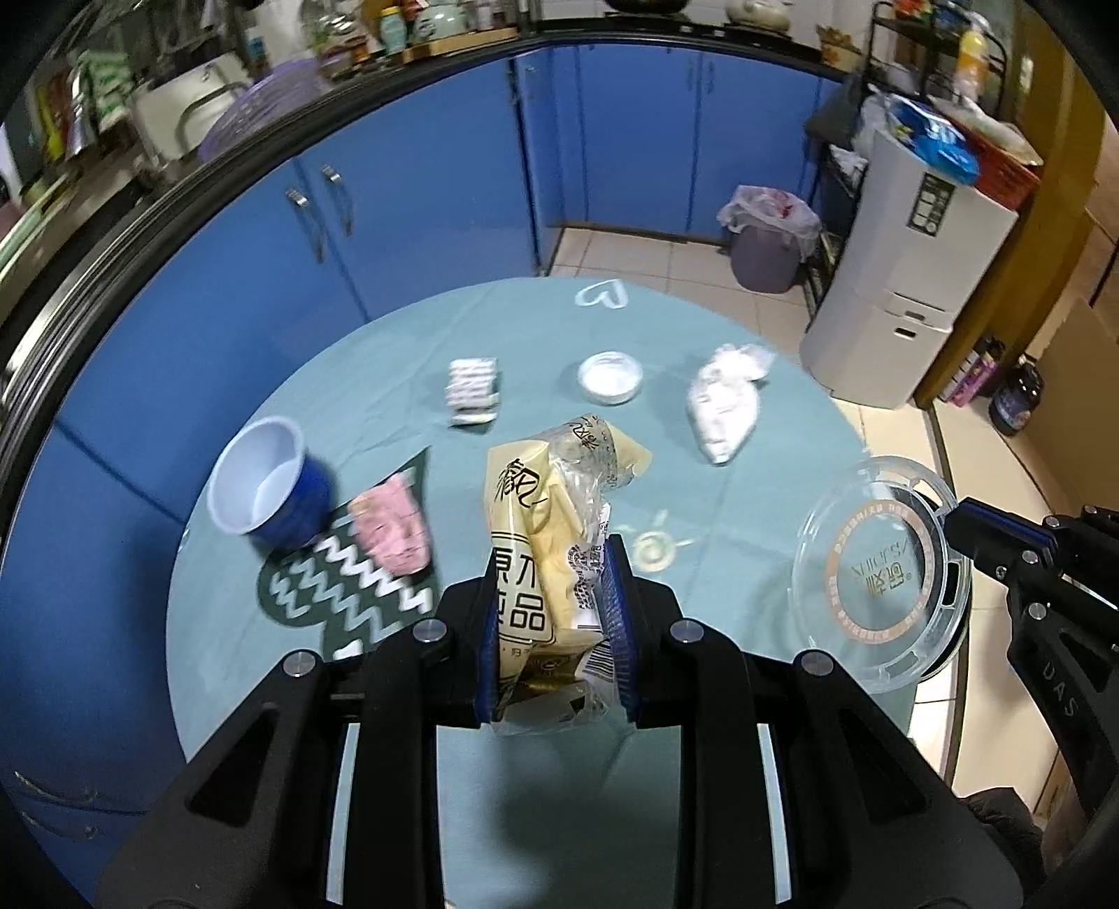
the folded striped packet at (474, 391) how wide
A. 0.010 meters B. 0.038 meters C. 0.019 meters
B
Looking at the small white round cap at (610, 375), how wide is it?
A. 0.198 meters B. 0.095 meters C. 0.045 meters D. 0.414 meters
C
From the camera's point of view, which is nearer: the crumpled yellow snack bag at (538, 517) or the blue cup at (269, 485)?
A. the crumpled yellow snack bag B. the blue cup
A
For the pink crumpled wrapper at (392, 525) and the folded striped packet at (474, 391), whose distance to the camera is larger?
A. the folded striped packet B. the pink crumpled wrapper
A
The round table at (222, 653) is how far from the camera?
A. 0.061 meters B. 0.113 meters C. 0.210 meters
C
